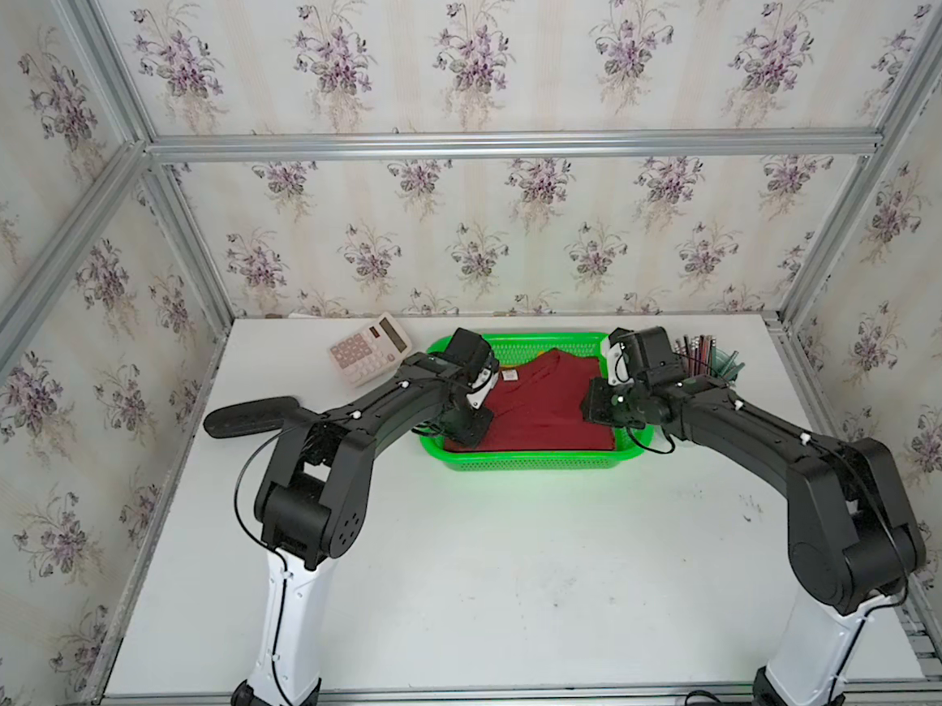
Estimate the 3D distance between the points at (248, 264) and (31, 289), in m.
0.479
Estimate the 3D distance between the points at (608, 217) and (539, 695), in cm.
80.7
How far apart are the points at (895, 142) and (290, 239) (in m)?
1.053
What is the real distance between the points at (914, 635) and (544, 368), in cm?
67.4
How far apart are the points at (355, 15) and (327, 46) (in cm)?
6.6
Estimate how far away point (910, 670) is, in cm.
81.2
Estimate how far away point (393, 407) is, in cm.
65.3
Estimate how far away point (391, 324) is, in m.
1.170
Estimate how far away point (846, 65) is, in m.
0.899
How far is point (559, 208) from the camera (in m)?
1.100
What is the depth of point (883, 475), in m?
0.513
